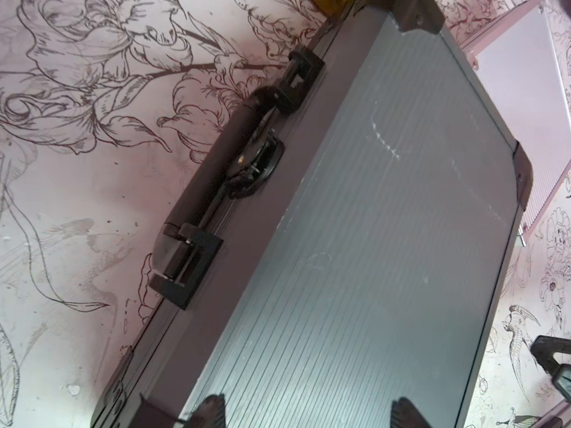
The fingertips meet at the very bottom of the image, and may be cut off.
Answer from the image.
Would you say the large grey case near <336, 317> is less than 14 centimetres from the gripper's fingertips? yes
